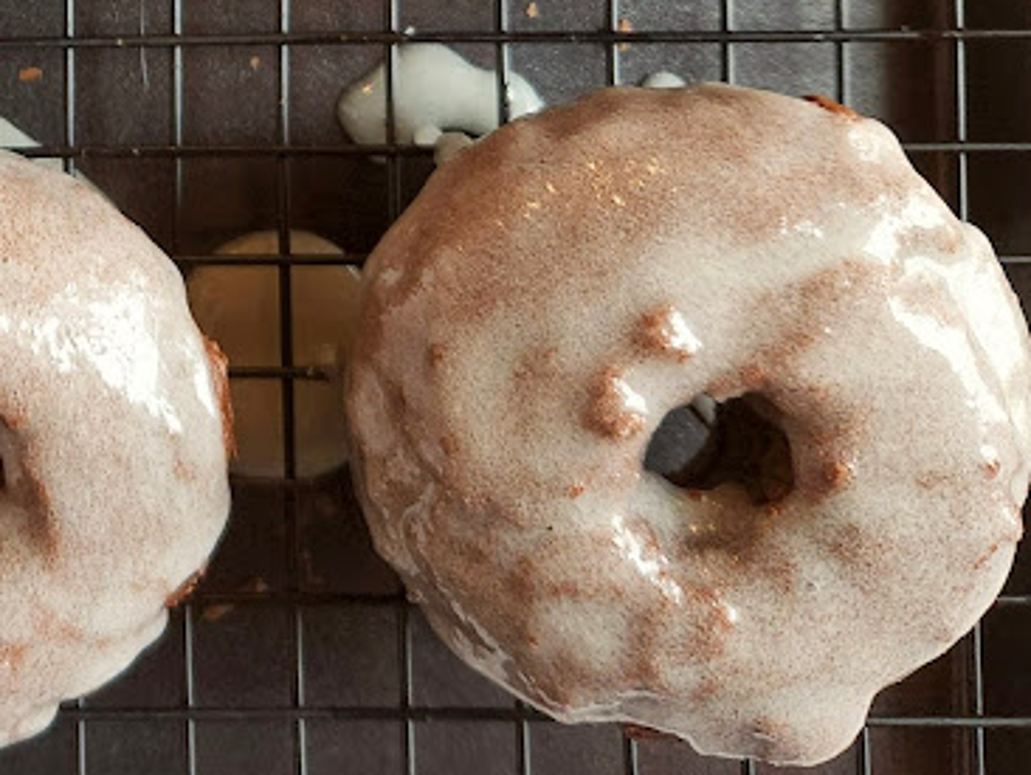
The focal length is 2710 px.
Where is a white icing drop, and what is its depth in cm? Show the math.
Position in the image: (263, 345)
Opposite edges: (266, 232), (297, 474)
Size in pixels = √((297 - 266)² + (474 - 232)²) = 244 px
Physical size ≈ 3.1 cm
Depth = focal length · physical size / size in pixels = 2710 · 3.1 / 244 = 34.4 cm
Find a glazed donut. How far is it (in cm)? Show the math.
Position in the image: (646, 333)
Opposite edges: (376, 255), (1001, 576)
Size in pixels = √((1001 - 376)² + (576 - 255)²) = 703 px
Physical size ≈ 7.9 cm
Depth = focal length · physical size / size in pixels = 2710 · 7.9 / 703 = 30.5 cm
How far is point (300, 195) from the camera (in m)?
0.347
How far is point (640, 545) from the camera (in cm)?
30.2
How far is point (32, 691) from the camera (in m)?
0.306
